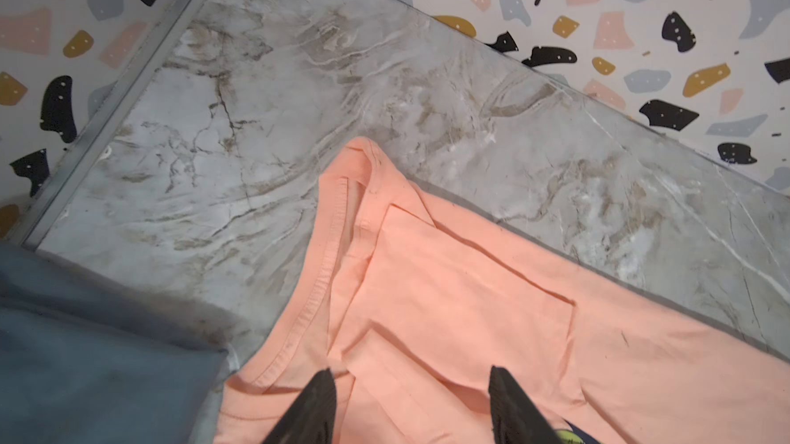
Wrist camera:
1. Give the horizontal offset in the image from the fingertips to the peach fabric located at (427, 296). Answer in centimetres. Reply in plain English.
Seen from the wrist camera, the peach fabric located at (427, 296) is offset from the fingertips by 1.3cm right.
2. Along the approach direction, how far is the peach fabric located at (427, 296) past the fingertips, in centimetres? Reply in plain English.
The fingertips would come level with the peach fabric located at (427, 296) after a forward move of 14.0cm.
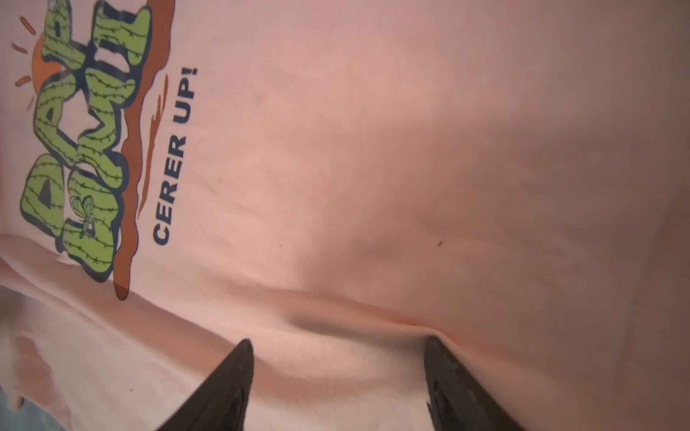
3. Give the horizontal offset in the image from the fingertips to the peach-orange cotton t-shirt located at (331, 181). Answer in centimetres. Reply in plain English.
Seen from the wrist camera, the peach-orange cotton t-shirt is offset from the fingertips by 0.2cm left.
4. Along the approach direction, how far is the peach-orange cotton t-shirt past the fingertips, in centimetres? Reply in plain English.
The fingertips would come level with the peach-orange cotton t-shirt after a forward move of 4.2cm.
